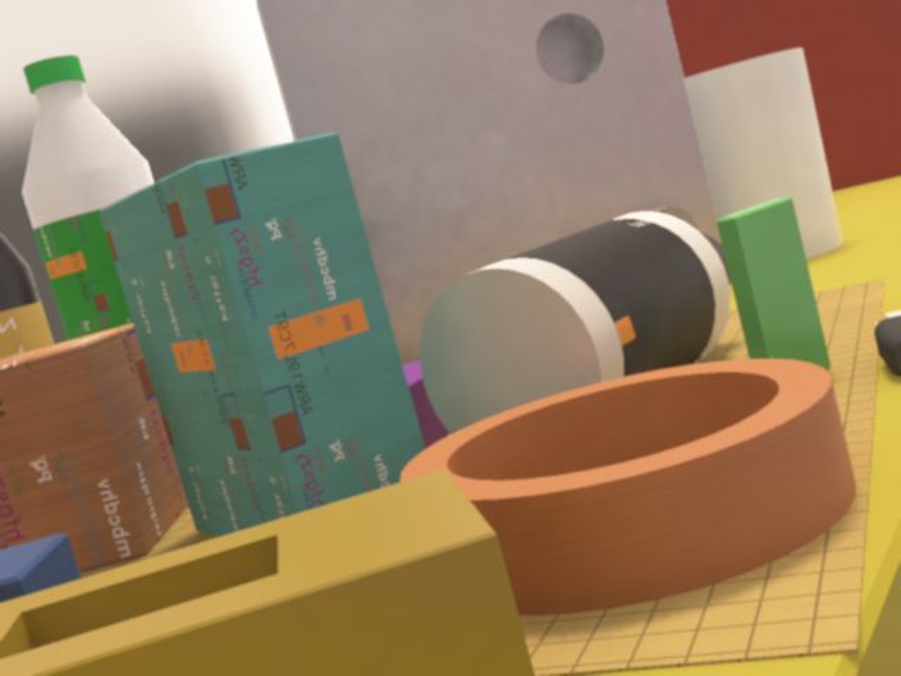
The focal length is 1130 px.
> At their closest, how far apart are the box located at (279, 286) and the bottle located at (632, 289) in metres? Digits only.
0.02
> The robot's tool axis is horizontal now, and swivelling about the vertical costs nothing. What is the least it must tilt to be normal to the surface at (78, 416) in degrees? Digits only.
0
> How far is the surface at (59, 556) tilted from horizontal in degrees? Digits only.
90
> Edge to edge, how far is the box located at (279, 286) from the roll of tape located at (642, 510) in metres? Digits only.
0.03
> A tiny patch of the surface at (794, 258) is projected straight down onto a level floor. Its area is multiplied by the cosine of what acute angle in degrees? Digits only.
90
